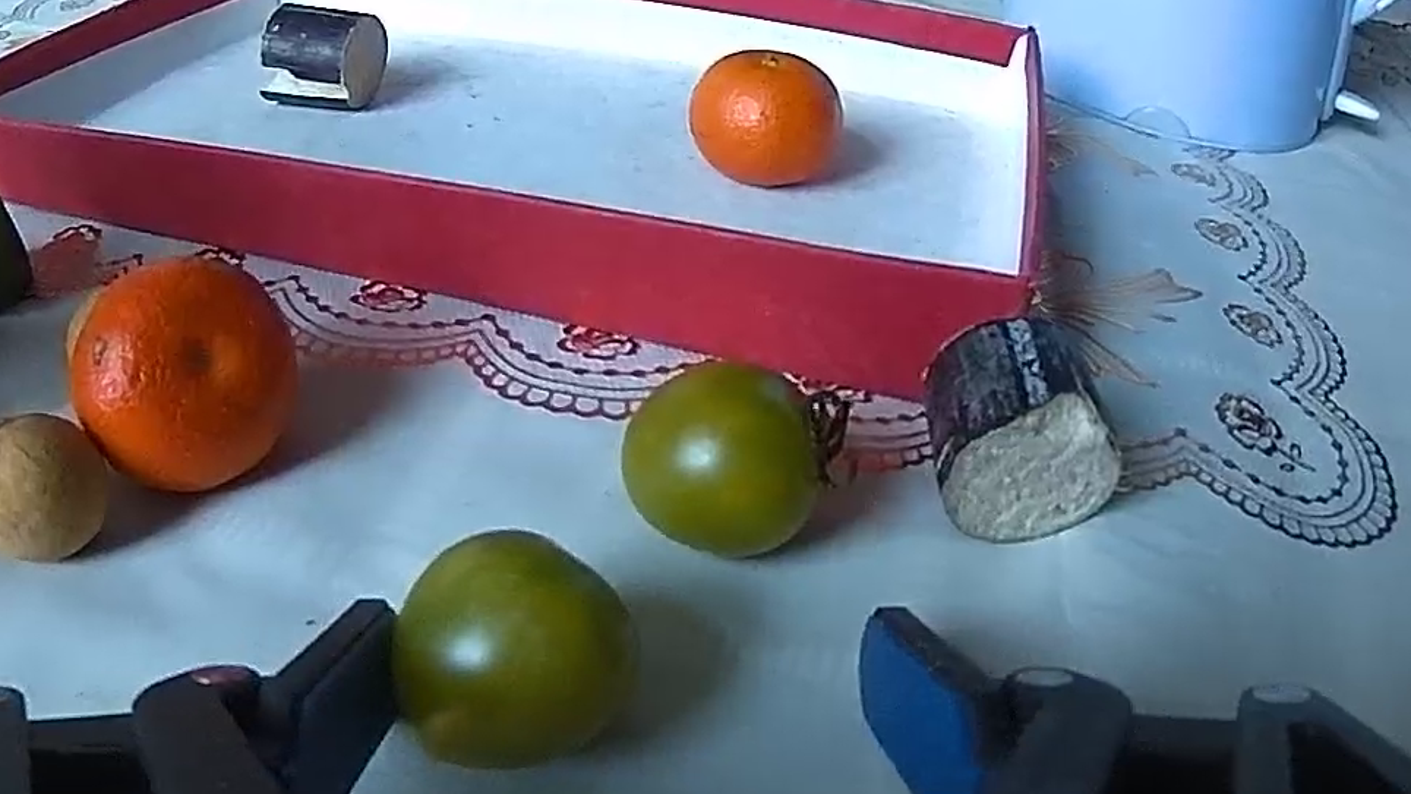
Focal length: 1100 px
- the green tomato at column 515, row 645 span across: 30 mm
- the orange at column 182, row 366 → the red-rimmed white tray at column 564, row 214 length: 85 mm
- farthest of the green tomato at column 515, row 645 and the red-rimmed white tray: The red-rimmed white tray
